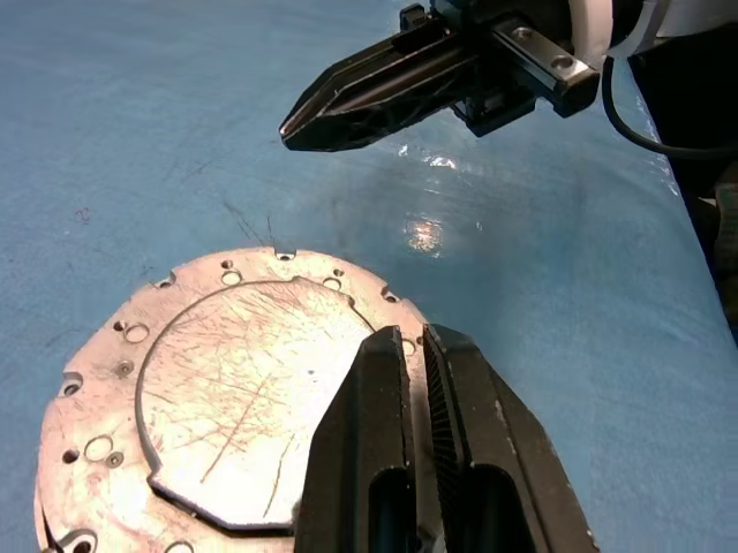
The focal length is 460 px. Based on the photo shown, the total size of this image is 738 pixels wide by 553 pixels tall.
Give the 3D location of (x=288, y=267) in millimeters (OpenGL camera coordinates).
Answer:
(-22, 4, -126)

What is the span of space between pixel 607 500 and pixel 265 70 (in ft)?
0.823

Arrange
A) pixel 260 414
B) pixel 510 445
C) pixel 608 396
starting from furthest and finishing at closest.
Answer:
pixel 608 396 → pixel 260 414 → pixel 510 445

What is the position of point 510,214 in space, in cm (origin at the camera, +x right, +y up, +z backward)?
(6.4, 3.1, -20.7)

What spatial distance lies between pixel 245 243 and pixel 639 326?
15.3cm

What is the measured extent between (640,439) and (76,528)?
15.0cm

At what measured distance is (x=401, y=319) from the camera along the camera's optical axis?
12.1 cm

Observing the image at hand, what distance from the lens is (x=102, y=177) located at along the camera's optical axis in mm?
179

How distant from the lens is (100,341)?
103mm

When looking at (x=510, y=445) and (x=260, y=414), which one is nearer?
(x=510, y=445)

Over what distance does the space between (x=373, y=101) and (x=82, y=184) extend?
4.90 inches

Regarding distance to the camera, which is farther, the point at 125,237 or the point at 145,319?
the point at 125,237

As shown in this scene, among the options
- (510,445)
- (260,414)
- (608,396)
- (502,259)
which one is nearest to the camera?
(510,445)

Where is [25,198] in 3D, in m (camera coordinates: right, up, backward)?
(-0.129, 0.032, -0.167)

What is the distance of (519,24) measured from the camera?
126 mm

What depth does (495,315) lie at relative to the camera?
0.544 feet

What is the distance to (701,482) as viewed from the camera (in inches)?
5.28

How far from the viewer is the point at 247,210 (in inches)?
7.06

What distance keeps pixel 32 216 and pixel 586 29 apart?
197 mm

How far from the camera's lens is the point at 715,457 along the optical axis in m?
0.140

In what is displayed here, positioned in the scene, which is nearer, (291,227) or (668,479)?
(668,479)

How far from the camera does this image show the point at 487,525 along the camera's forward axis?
6.4 cm
